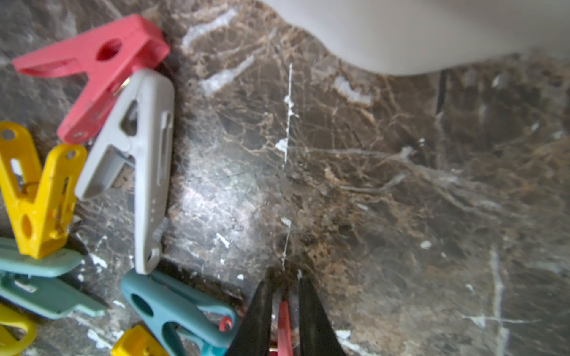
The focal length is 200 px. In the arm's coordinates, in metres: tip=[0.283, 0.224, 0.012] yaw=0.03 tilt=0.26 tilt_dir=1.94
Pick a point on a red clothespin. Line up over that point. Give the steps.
Red clothespin: pixel (284, 326)
Where the gripper would land: (285, 286)
Gap right in the picture ≈ 0.001 m
Gap up in the picture ≈ -0.015 m
Picture right, in the arm's axes = (cos(yaw), sin(yaw)) = (cos(0.03), sin(0.03)) = (1.000, 0.030)
Picture up, in the arm's axes = (-sin(yaw), cos(yaw)) = (-0.030, 1.000)
Move = gap right × picture right + gap up × picture up = 0.001 × (1.000, 0.030) + (-0.015) × (-0.030, 1.000) = (0.001, -0.015) m
New position = tip + move = (0.283, 0.224) + (0.001, -0.015) = (0.284, 0.209) m
Distance to move = √(0.001² + (-0.015)²) = 0.015 m
Already lined up (within 0.02 m)? 0.015 < 0.02, so yes
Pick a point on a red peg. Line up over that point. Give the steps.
Red peg: pixel (92, 70)
Where the gripper would land: (285, 286)
Gap right in the picture ≈ -0.066 m
Gap up in the picture ≈ 0.089 m
Picture right, in the arm's axes = (cos(yaw), sin(yaw)) = (cos(0.03), sin(0.03)) = (1.000, 0.030)
Picture up, in the arm's axes = (-sin(yaw), cos(yaw)) = (-0.030, 1.000)
Move = gap right × picture right + gap up × picture up = -0.066 × (1.000, 0.030) + 0.089 × (-0.030, 1.000) = (-0.069, 0.087) m
New position = tip + move = (0.283, 0.224) + (-0.069, 0.087) = (0.214, 0.311) m
Distance to move = √((-0.069)² + 0.087²) = 0.111 m
Already lined up (within 0.02 m)? 0.111 ≥ 0.02, so no
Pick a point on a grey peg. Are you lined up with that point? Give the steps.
Grey peg: pixel (145, 160)
Where the gripper would land: (285, 286)
Gap right in the picture ≈ -0.051 m
Gap up in the picture ≈ 0.060 m
Picture right, in the arm's axes = (cos(yaw), sin(yaw)) = (cos(0.03), sin(0.03)) = (1.000, 0.030)
Picture up, in the arm's axes = (-sin(yaw), cos(yaw)) = (-0.030, 1.000)
Move = gap right × picture right + gap up × picture up = -0.051 × (1.000, 0.030) + 0.060 × (-0.030, 1.000) = (-0.053, 0.058) m
New position = tip + move = (0.283, 0.224) + (-0.053, 0.058) = (0.230, 0.282) m
Distance to move = √((-0.053)² + 0.058²) = 0.079 m
Lined up (within 0.02 m)? 0.079 ≥ 0.02, so no
